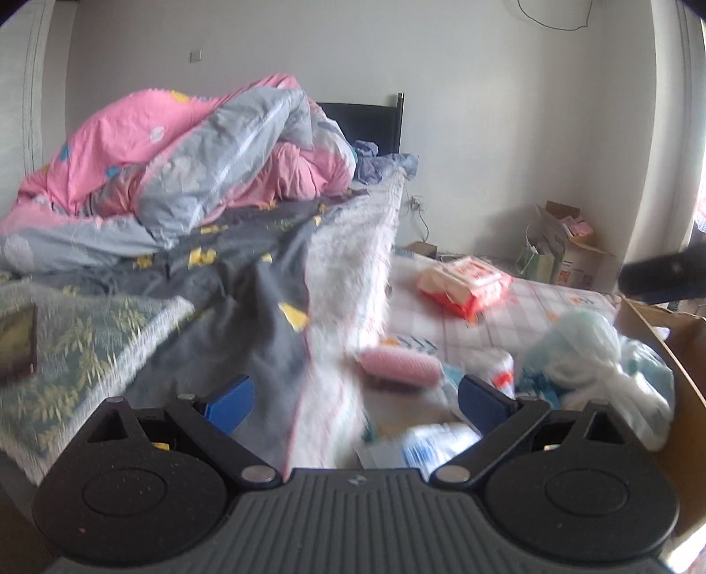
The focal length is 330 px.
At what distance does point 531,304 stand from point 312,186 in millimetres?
764

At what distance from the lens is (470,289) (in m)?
0.535

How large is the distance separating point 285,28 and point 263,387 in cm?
221.8

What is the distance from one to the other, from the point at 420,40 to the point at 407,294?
180.2 centimetres

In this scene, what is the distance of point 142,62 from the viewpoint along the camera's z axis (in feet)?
5.356

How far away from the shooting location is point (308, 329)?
0.388 meters

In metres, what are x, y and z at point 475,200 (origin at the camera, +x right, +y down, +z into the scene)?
(0.741, -0.630, 1.914)

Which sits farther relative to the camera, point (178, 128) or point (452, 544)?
point (178, 128)

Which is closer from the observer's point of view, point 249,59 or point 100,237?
point 100,237

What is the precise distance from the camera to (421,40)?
4.875 feet

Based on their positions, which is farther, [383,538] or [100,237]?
[100,237]

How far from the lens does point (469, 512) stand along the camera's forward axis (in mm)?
48

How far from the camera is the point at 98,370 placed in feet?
0.872

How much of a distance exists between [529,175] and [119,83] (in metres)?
3.214

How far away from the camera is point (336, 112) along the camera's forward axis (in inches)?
67.56

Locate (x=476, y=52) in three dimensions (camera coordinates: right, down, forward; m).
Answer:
(0.714, -1.492, 1.467)

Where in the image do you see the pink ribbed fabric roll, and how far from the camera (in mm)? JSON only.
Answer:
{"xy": [400, 365], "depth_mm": 323}

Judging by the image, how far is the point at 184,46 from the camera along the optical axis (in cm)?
157.9
